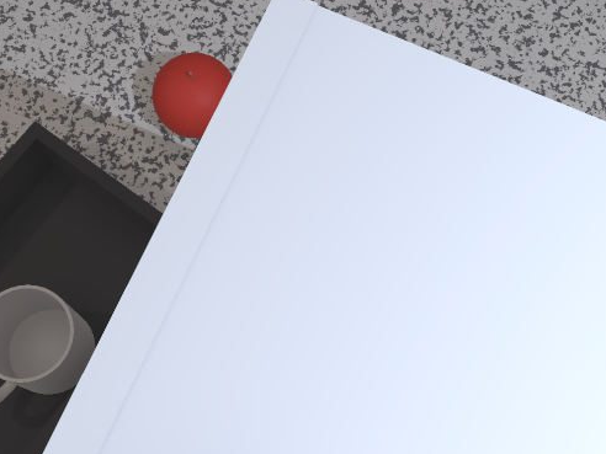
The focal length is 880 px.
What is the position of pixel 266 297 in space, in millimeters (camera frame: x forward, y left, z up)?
(276, 11, -22)

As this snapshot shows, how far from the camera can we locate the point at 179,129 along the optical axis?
85.0 centimetres

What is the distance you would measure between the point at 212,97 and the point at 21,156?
0.184 m

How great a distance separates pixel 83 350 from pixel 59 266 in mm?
109

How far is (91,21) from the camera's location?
3.048ft

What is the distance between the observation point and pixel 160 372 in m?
0.268

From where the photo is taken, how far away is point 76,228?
861 mm

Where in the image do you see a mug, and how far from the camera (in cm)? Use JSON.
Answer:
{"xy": [30, 345], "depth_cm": 82.3}

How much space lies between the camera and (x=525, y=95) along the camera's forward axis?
29.9cm

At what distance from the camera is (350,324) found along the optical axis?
0.899 ft

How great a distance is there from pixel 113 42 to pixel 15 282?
0.270m

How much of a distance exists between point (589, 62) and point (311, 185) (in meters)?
0.732

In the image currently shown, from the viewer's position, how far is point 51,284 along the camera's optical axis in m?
0.844

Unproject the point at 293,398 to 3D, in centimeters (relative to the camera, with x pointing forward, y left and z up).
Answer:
(26.7, 0.3, -5.2)

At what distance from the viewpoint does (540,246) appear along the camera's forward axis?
28.4 cm
